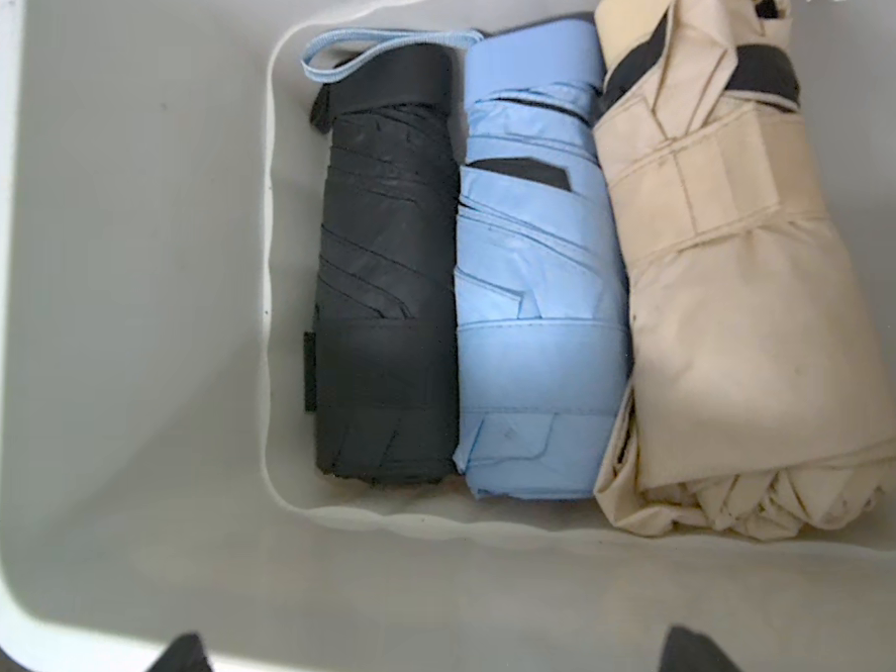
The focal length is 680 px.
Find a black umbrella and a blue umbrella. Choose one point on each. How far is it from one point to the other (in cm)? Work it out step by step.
Black umbrella: at (384, 278), depth ≈ 25.8 cm
Blue umbrella: at (540, 278), depth ≈ 23.1 cm
Difference in the image plane ≈ 5.5 cm
Depth difference = 25.8 − 23.1 = 2.7 cm
Total distance = √(difference in the image plane² + depth difference²) = √(5.5² + 2.7²) = 6.1 cm
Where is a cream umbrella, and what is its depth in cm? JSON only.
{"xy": [738, 278], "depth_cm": 19.6}
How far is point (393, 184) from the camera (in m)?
0.26
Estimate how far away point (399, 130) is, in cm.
26.8
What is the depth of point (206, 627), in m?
0.16
